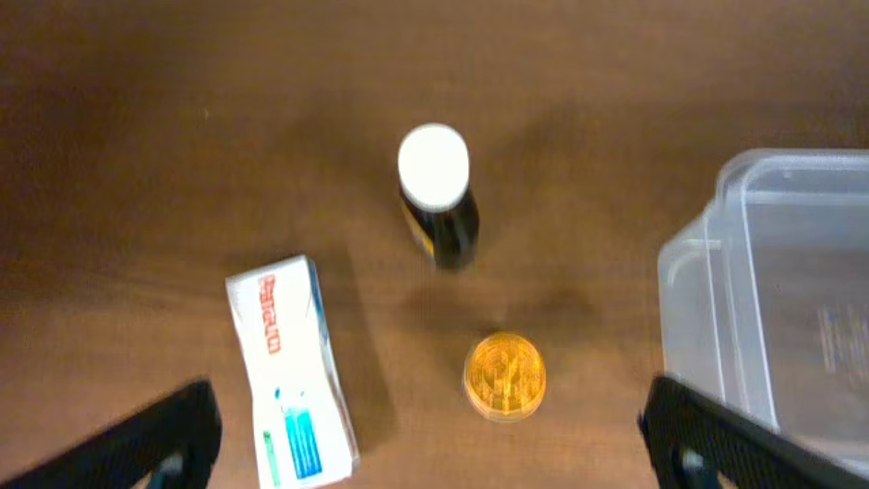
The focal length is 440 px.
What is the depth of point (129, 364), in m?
0.280
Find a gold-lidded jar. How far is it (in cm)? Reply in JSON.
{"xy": [505, 371], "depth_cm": 21.5}
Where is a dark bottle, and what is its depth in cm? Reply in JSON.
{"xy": [439, 203], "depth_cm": 19.3}
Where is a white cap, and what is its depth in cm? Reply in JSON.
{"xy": [432, 151], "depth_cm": 18.7}
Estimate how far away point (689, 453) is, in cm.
8.0
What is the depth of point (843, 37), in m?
0.320
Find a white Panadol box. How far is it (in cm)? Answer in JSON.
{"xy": [303, 429], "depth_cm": 23.2}
